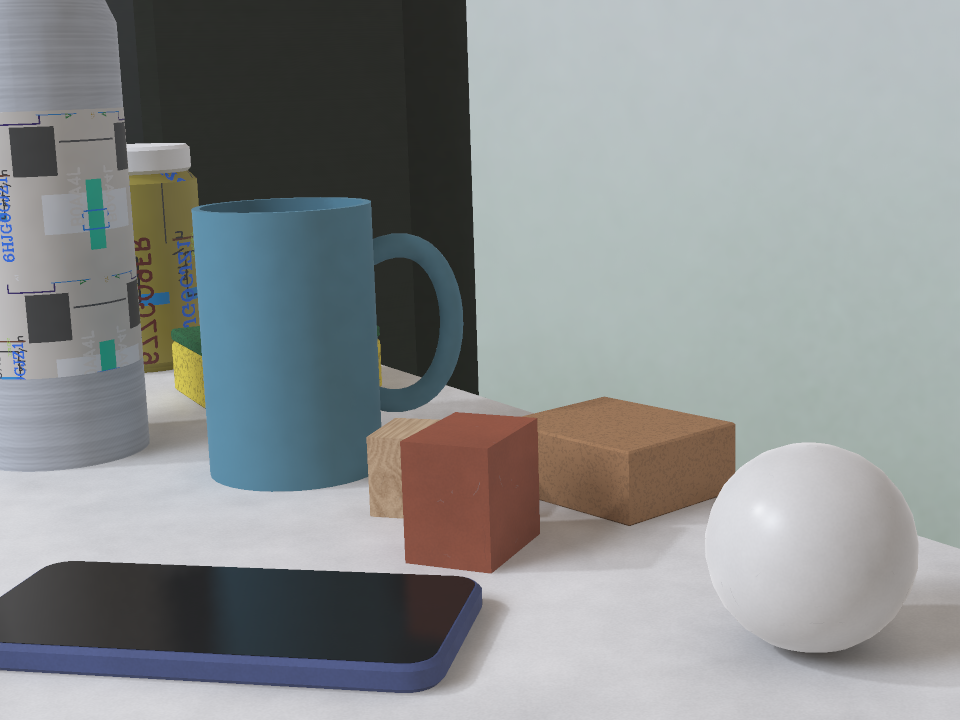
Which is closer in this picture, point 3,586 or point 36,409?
point 3,586

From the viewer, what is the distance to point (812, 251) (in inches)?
36.59

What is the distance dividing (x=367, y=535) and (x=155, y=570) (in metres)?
0.08

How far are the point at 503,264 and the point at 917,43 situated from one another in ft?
1.61

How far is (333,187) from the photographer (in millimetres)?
3018

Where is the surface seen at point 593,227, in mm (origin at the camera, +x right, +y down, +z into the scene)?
(91, -107, 1131)

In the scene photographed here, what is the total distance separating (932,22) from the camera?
32.42 inches

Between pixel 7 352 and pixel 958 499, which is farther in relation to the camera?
pixel 958 499

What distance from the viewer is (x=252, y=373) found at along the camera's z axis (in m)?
0.55

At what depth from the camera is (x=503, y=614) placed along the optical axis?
41.9 centimetres

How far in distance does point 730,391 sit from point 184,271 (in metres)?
0.42

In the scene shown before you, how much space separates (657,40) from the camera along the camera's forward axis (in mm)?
1034

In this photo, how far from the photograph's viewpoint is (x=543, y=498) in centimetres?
52.8

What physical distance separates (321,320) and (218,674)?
197 millimetres

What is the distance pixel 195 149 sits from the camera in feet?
9.32

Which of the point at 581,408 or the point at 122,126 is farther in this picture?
the point at 122,126

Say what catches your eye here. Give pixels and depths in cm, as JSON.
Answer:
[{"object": "block", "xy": [470, 491], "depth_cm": 45.1}, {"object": "ball", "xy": [811, 547], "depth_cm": 35.6}]

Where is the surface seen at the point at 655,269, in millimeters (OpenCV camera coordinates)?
(134, -69, 1071)
